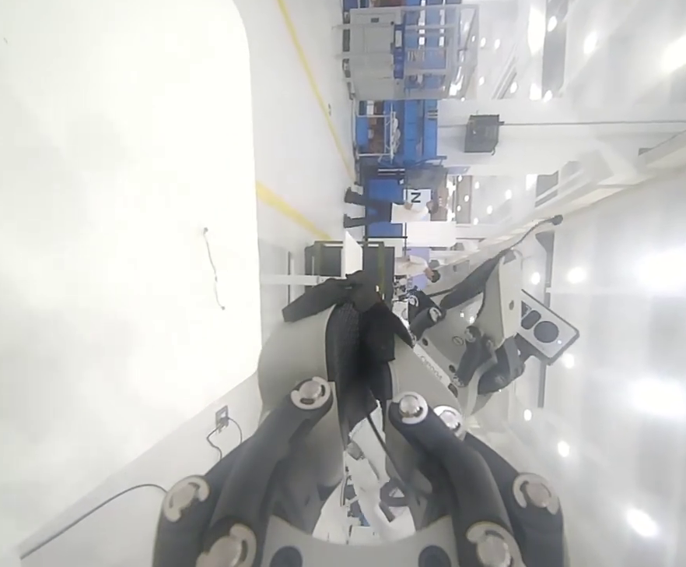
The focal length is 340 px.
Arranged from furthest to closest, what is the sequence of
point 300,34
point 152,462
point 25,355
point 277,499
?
1. point 300,34
2. point 152,462
3. point 25,355
4. point 277,499

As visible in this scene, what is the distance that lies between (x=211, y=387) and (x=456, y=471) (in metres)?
0.486

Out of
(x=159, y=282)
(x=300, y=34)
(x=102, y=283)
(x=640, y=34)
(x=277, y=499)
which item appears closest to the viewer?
(x=277, y=499)

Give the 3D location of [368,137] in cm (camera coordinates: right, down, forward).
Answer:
(45.1, -224.5, 574.8)

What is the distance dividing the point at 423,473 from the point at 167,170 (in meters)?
0.440

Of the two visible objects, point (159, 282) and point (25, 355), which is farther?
point (159, 282)

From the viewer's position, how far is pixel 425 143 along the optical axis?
563.0 centimetres

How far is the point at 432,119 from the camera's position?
5.587 meters

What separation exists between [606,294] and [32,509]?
6.021 metres

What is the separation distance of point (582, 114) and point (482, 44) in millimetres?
1903

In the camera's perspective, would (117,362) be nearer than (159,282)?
Yes

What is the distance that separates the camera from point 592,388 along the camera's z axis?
4.636 metres

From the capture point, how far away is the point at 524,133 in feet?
18.218

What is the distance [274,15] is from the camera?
2.644 m

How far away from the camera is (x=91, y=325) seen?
31.5 centimetres

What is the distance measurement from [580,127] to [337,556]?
6.951 meters

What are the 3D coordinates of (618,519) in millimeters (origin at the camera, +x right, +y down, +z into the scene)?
(3609, 3092, 3928)

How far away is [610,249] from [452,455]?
6.150 metres

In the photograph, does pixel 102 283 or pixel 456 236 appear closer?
pixel 102 283

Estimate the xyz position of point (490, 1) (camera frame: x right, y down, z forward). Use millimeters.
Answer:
(2283, -4200, 5560)

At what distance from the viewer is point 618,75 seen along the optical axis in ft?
15.326

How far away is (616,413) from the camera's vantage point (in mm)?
4244

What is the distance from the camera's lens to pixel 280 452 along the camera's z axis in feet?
0.255
